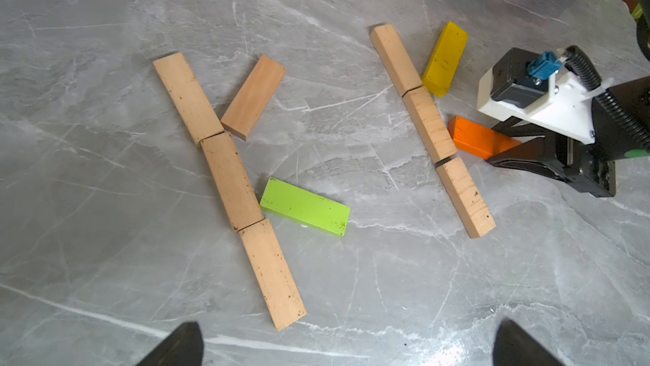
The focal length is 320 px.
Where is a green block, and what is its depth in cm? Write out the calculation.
Position in the image: (304, 205)
Edges: (263, 192), (347, 223)
Size in the image = √((347 - 263)² + (223 - 192)²) = 90 px
Real size ≈ 7.5 cm
Depth = focal length × real size / size in the image = 320 × 7.5 / 90 = 26.7 cm
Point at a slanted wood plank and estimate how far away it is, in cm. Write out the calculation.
Position in the image: (253, 98)
Edges: (232, 132), (276, 62)
Size in the image = √((276 - 232)² + (132 - 62)²) = 83 px
Real size ≈ 7.5 cm
Depth = focal length × real size / size in the image = 320 × 7.5 / 83 = 28.9 cm
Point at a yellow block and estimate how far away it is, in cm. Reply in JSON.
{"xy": [444, 59], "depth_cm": 36.2}
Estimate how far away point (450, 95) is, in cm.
36.9
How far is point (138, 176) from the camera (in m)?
0.247
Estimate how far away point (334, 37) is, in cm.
34.2
